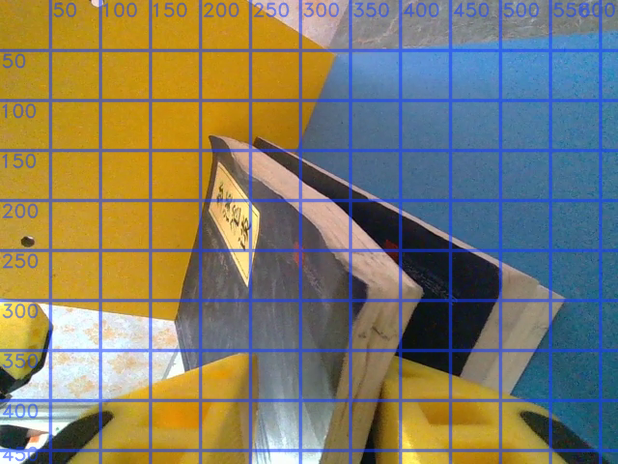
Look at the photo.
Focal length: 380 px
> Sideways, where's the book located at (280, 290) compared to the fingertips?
0.009m left
